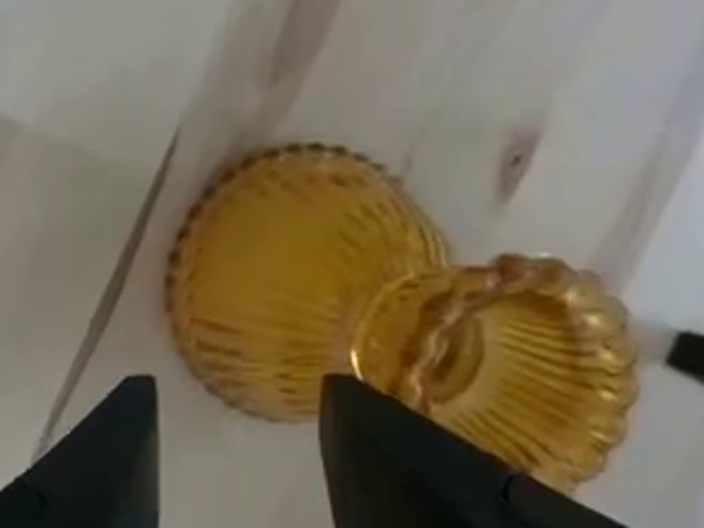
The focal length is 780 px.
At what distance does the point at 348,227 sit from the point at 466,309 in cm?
3.1

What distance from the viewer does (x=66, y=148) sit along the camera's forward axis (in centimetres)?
16.8

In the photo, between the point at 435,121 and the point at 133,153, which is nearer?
the point at 133,153

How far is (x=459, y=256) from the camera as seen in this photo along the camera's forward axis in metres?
0.212

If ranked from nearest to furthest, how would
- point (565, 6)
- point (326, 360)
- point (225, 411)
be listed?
point (326, 360) → point (225, 411) → point (565, 6)

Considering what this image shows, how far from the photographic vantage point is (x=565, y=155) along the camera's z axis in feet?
0.724

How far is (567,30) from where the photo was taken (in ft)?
0.706

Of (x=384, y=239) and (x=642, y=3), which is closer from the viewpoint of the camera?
(x=384, y=239)

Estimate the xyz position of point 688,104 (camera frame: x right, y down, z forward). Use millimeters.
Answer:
(87, -42, 233)

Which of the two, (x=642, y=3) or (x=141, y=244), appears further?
(x=642, y=3)

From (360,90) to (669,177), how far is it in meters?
0.093

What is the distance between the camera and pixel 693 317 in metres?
0.245

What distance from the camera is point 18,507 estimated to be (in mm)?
63

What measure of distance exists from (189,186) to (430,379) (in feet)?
0.232

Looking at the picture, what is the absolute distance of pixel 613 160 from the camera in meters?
0.226

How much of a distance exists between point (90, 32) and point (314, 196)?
0.062 metres

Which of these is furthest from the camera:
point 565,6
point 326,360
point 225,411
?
point 565,6

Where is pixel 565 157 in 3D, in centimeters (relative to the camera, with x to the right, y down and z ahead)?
(5.4, -2.7, 22.1)

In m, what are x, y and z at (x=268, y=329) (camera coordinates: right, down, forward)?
(-0.018, 0.014, 0.165)

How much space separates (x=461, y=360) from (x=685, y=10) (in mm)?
128

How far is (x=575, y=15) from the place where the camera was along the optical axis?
0.708ft

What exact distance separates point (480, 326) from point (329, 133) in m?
0.064

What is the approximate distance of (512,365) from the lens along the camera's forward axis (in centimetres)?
16.0
